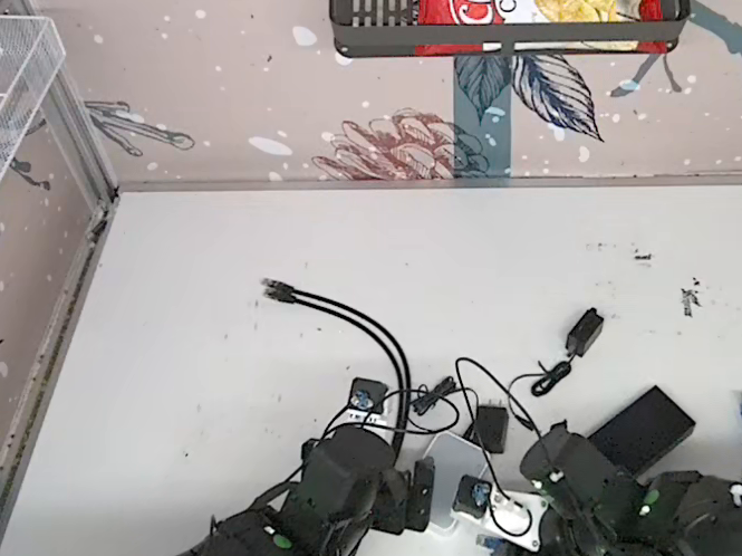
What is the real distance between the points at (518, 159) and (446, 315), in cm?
32.2
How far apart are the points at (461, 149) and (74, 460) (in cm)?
68.4
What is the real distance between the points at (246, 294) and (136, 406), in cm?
20.0
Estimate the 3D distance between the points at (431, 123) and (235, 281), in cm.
37.3
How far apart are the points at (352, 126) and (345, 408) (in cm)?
57.9
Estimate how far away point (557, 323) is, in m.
1.071
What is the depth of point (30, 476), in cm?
95.8
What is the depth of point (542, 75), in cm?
116.7
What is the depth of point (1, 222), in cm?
103.3
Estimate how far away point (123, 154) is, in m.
1.251
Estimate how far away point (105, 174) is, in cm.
125.8
